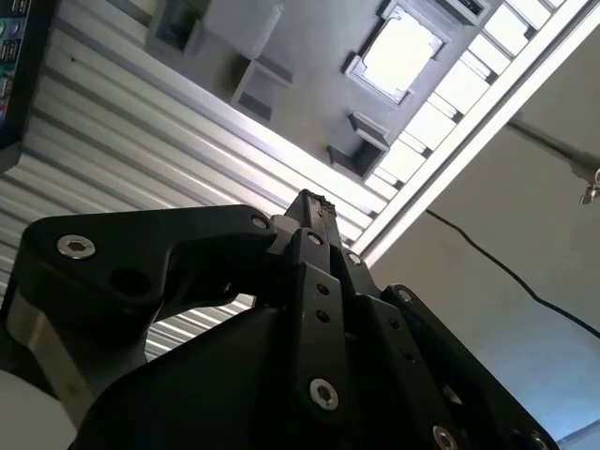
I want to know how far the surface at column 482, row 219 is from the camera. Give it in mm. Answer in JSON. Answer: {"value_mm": 1325}
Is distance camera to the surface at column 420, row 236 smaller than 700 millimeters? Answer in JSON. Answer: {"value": false}
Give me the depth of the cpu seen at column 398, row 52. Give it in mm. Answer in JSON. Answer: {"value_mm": 278}
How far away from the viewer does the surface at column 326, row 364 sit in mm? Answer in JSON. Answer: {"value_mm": 69}
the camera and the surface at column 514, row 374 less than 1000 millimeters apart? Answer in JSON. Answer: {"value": false}
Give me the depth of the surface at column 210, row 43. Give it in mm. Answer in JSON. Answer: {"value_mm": 288}
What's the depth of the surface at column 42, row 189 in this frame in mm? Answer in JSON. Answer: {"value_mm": 355}
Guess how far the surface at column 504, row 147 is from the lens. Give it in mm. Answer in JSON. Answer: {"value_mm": 1182}
